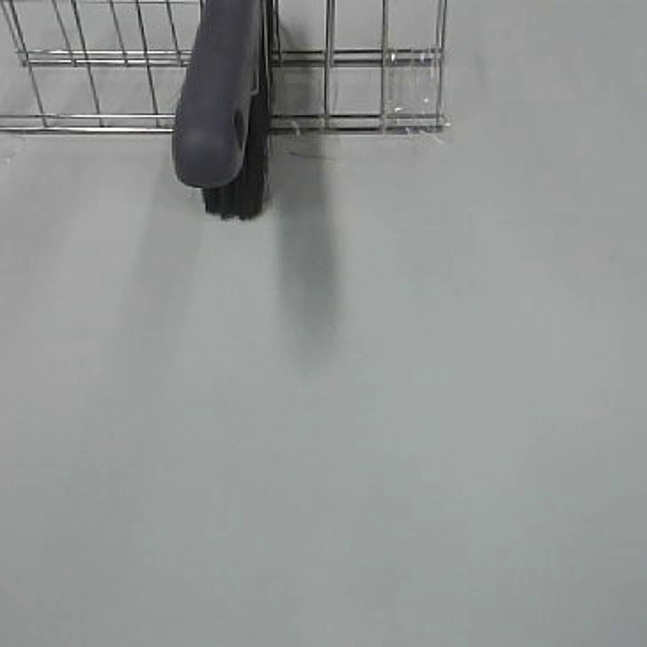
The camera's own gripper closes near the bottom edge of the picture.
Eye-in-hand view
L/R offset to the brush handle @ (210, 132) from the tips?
The side offset from the fingertips to the brush handle @ (210, 132) works out to 4.1 cm to the left.
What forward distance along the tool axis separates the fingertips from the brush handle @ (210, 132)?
The gripper's remaining advance to be level with the brush handle @ (210, 132) is 26.4 cm.
